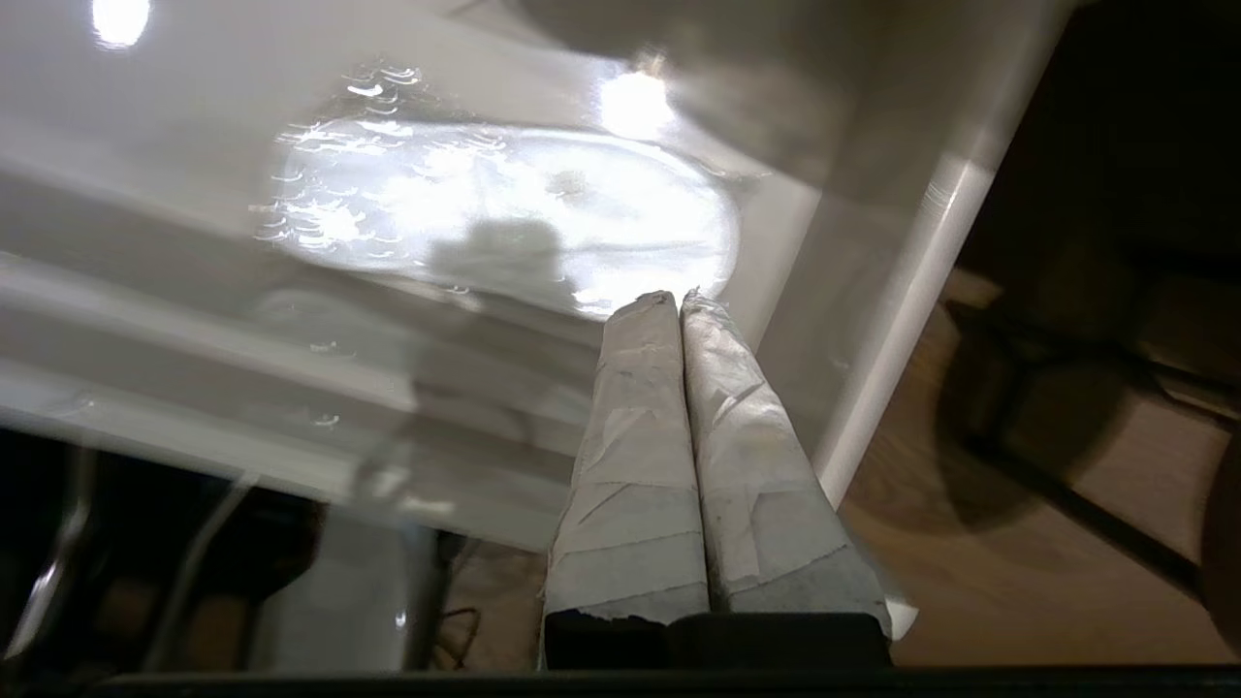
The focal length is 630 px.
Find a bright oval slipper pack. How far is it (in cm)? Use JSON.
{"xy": [505, 219], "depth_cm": 36.8}
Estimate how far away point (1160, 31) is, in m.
0.81
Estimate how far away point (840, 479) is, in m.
0.31
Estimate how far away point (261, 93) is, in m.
0.37
